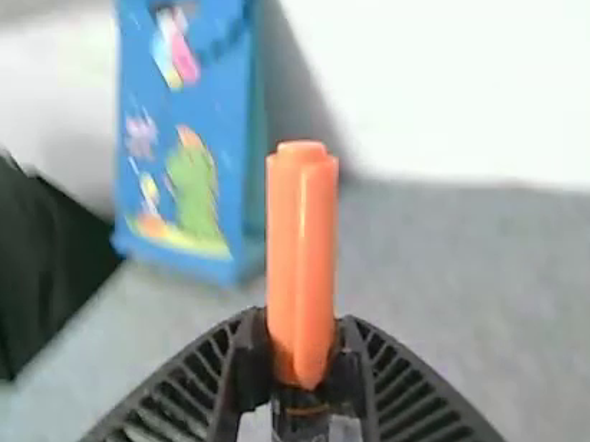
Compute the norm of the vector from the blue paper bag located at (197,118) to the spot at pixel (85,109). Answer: ~14.9 inches
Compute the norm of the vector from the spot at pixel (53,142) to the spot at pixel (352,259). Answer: ~26.4 inches
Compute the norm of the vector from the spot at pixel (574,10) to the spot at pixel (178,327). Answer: ~16.3 inches
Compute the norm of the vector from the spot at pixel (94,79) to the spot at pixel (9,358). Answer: ~15.4 inches
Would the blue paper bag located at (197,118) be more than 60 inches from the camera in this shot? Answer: No
